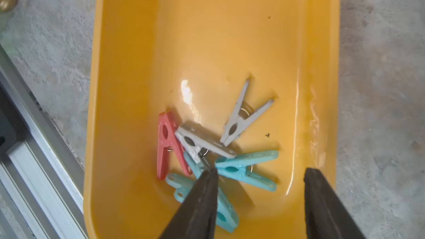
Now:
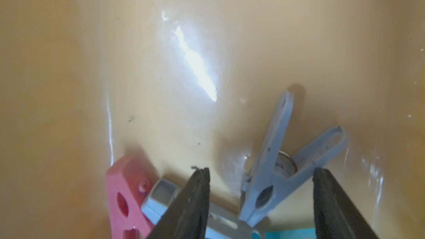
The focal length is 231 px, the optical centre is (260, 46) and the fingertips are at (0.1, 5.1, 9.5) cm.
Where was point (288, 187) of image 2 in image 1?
[245, 124]
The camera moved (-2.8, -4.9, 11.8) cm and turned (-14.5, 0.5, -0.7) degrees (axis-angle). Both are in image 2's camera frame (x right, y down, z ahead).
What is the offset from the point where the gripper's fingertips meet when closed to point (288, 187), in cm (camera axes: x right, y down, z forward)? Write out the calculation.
Match in image 1: (245, 124)
Lens distortion: small
Corrected for the turn = (245, 124) rotated by (14.5, -0.5, 0.7) degrees = (243, 63)
Disparity in y = 63 - 187 = -124 px
Pixels from centre = 63 - 46 = 17 px
Depth = (focal length · move down - pixels from centre · move ahead) / disparity = (231 · (-4.9) - 17 · 11.8) / (-124) = (-1131.9 - 200.6) / (-124) = -1332.5 / (-124) = 10.7 cm
Right of the camera ≈ 1.3 cm
Down from the camera ≈ 6.0 cm
From the fingertips = (right, down, depth) - fingertips = (1.3, 6.0, 10.7) - (0.1, 5.1, 9.5) = (1.2, 0.9, 1.2) cm
Between the fingers? maybe
